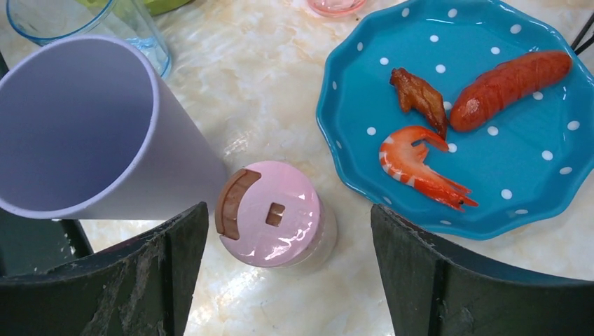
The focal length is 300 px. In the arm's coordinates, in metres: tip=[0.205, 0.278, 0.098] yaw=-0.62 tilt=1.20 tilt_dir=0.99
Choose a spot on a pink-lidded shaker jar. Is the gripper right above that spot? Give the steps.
Pink-lidded shaker jar: pixel (274, 213)
Spot straight below the gripper: (289, 211)
Gap right in the picture ≈ -0.003 m
Gap up in the picture ≈ -0.004 m
Picture right, in the arm's axes = (cos(yaw), sin(yaw)) = (cos(-0.62), sin(-0.62)) = (0.814, -0.581)
Picture up, in the arm's axes = (-sin(yaw), cos(yaw)) = (0.581, 0.814)
Move = gap right × picture right + gap up × picture up = -0.003 × (0.814, -0.581) + (-0.004) × (0.581, 0.814) = (-0.005, -0.002) m
Target = tip + move = (0.205, 0.278) + (-0.005, -0.002) = (0.200, 0.276) m
Length of the move = √((-0.005)² + (-0.002)²) = 0.005 m
Lined up (within 0.02 m)? 0.005 < 0.02, so yes
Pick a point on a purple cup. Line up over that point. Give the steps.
Purple cup: pixel (84, 133)
Spot straight below the gripper: (289, 211)
Gap right in the picture ≈ -0.123 m
Gap up in the picture ≈ 0.050 m
Picture right, in the arm's axes = (cos(yaw), sin(yaw)) = (cos(-0.62), sin(-0.62)) = (0.814, -0.581)
Picture up, in the arm's axes = (-sin(yaw), cos(yaw)) = (0.581, 0.814)
Move = gap right × picture right + gap up × picture up = -0.123 × (0.814, -0.581) + 0.050 × (0.581, 0.814) = (-0.071, 0.112) m
Target = tip + move = (0.205, 0.278) + (-0.071, 0.112) = (0.134, 0.390) m
Length of the move = √((-0.071)² + 0.112²) = 0.133 m
Lined up before the move (within 0.02 m)? 0.133 ≥ 0.02, so no
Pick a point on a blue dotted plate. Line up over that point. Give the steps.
Blue dotted plate: pixel (518, 160)
Spot straight below the gripper: (289, 211)
Gap right in the picture ≈ 0.159 m
Gap up in the picture ≈ 0.049 m
Picture right, in the arm's axes = (cos(yaw), sin(yaw)) = (cos(-0.62), sin(-0.62)) = (0.814, -0.581)
Picture up, in the arm's axes = (-sin(yaw), cos(yaw)) = (0.581, 0.814)
Move = gap right × picture right + gap up × picture up = 0.159 × (0.814, -0.581) + 0.049 × (0.581, 0.814) = (0.158, -0.052) m
Target = tip + move = (0.205, 0.278) + (0.158, -0.052) = (0.363, 0.226) m
Length of the move = √(0.158² + (-0.052)²) = 0.166 m
Lined up before the move (within 0.02 m)? 0.166 ≥ 0.02, so no
